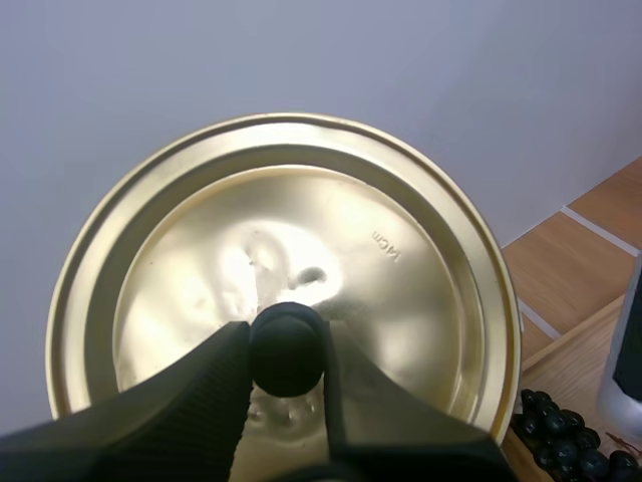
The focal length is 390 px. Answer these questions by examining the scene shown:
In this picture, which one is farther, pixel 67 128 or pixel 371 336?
pixel 67 128

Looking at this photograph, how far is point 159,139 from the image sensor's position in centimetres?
26.5

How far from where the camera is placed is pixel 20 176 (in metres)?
0.239

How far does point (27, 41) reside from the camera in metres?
0.204

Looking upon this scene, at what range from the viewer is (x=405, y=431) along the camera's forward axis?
5.6 cm

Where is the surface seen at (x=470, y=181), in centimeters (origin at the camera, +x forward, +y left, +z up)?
(45.1, -16.5, 6.8)

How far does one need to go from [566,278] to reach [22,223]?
1.941 ft

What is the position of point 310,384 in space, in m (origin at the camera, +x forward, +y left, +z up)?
(0.119, 0.005, -0.044)

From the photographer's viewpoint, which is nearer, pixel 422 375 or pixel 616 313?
pixel 422 375

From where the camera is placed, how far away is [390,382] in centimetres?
8.0

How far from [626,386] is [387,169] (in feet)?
0.453

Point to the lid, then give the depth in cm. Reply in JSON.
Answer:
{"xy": [301, 227], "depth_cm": 14.7}

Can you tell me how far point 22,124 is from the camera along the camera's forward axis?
22.4 cm

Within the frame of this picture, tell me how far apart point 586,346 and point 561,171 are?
233mm

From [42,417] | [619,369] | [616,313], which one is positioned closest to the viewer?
[619,369]

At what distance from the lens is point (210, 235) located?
146 millimetres

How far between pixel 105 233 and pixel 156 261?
0.020 metres

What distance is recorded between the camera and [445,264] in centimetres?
14.6
